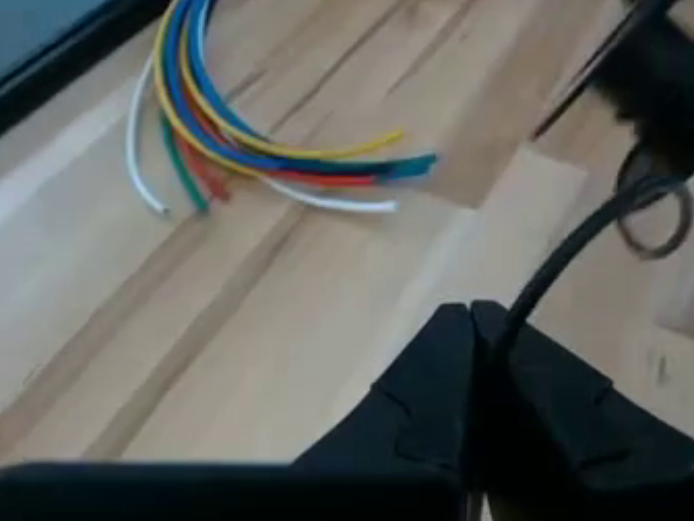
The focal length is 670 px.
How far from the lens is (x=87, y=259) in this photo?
34.0cm

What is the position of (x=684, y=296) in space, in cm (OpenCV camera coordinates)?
(15.4, 1.7, 29.6)

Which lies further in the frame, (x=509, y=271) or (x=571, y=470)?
(x=509, y=271)

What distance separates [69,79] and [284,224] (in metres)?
0.195

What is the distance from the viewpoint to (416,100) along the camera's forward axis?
1.301 ft

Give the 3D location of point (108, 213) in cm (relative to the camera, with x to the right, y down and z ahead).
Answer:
(-12.4, -2.5, 35.9)

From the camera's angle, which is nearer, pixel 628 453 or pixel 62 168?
pixel 628 453

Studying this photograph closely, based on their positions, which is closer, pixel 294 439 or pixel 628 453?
pixel 628 453

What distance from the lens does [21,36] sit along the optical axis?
6.675ft

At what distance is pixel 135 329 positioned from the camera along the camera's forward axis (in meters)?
0.311

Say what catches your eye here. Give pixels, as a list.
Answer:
- wire (540, 286)

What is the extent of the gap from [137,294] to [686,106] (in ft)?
0.825

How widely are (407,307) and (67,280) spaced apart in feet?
0.542

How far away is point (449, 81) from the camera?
40.6cm

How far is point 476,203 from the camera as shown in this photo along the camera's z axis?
1.121 ft

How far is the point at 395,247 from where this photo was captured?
0.328 meters

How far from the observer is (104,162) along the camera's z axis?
384mm
